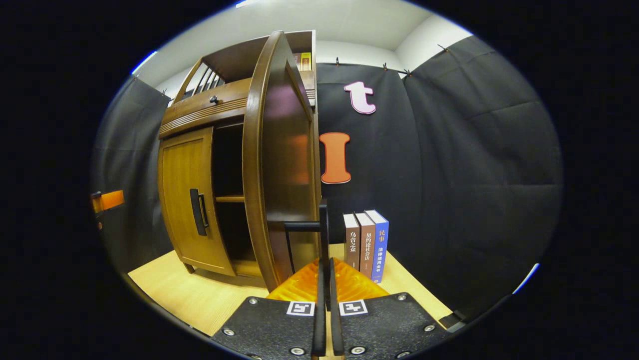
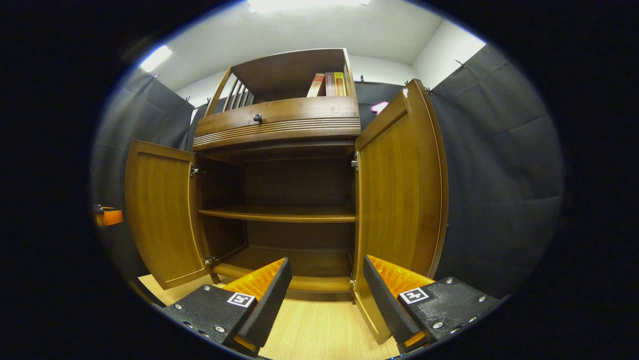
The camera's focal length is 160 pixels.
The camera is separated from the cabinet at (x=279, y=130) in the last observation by 42.2 cm.
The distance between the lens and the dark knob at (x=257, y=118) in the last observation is 41.1 cm.
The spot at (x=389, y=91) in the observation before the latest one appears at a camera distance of 88.7 cm.
